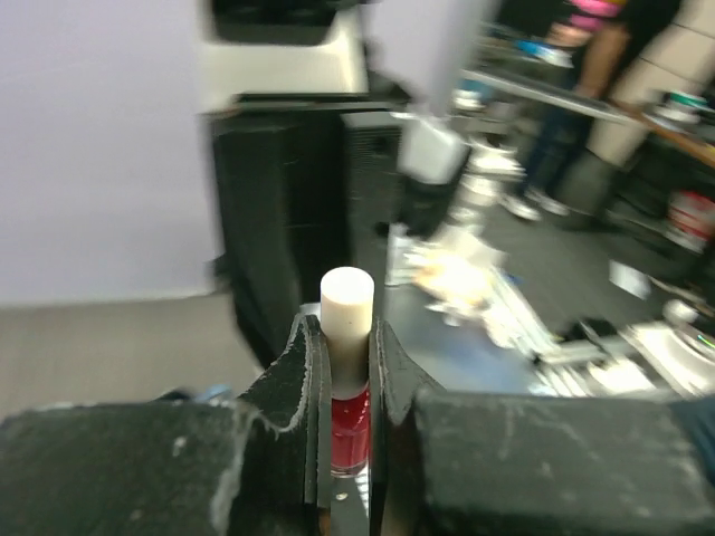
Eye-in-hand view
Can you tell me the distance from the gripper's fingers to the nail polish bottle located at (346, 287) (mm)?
33 mm
